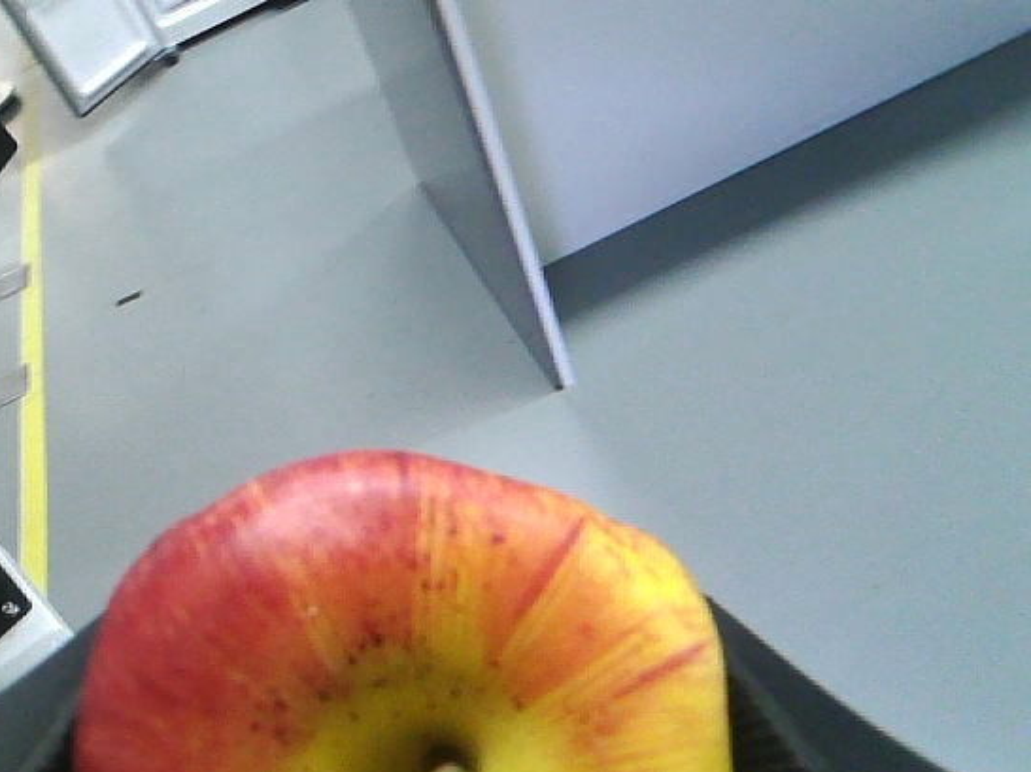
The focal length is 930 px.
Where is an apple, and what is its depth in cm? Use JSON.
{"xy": [399, 678], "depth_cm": 8.2}
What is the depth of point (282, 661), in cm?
8.0
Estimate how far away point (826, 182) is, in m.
1.729
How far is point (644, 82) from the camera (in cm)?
162.2
